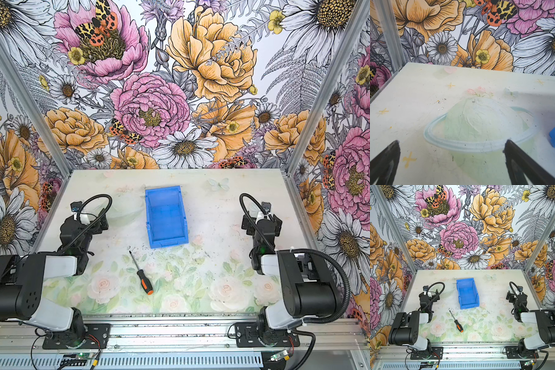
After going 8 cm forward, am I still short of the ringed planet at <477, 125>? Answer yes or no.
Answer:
yes
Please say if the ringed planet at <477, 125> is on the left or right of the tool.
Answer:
That's right.
